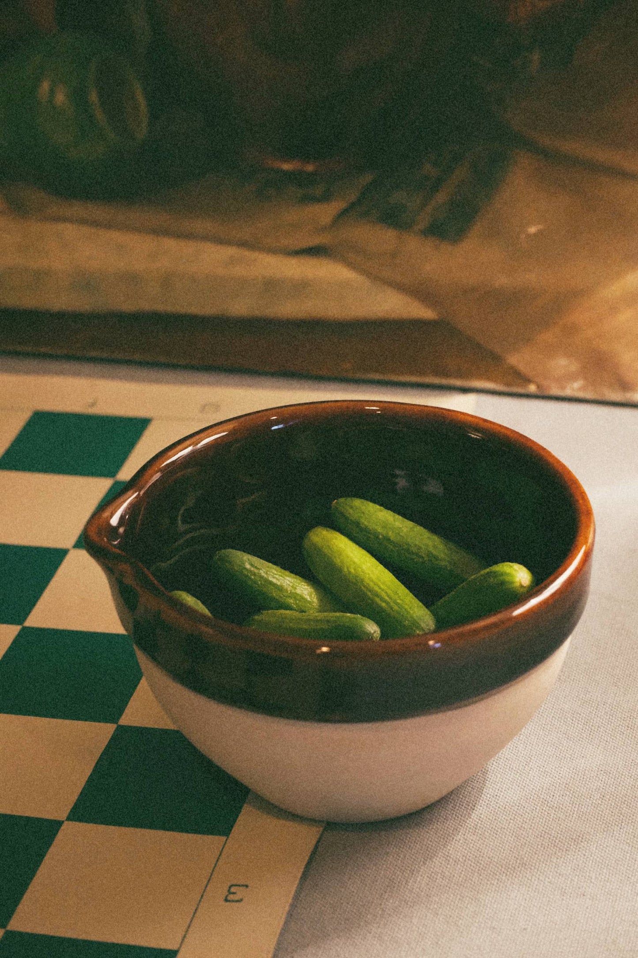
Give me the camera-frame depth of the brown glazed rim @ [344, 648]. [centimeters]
Somewhere near 38 centimeters.

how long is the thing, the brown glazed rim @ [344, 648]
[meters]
It's 0.16 meters long.

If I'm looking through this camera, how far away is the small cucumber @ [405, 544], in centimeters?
47 centimeters.

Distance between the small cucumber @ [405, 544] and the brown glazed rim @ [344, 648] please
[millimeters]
~99 millimeters

